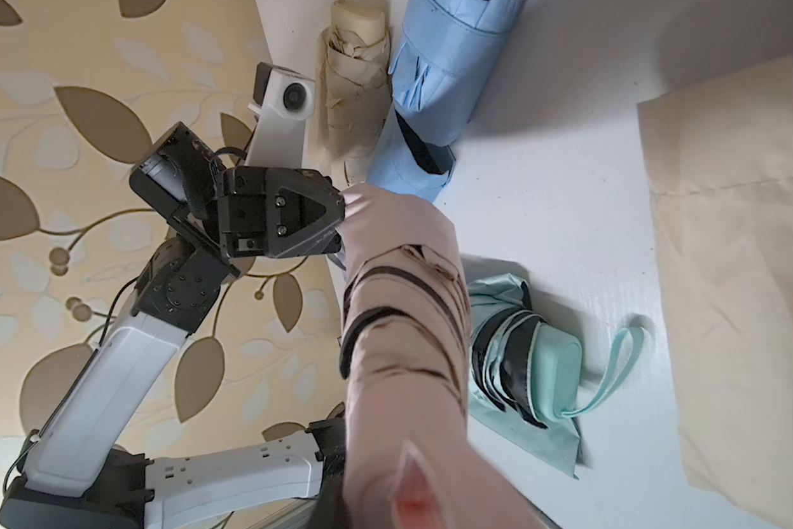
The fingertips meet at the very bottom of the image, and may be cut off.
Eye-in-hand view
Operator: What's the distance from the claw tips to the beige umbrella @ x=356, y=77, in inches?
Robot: 13 in.
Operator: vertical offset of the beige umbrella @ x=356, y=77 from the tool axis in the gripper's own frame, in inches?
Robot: Up by 2 in.
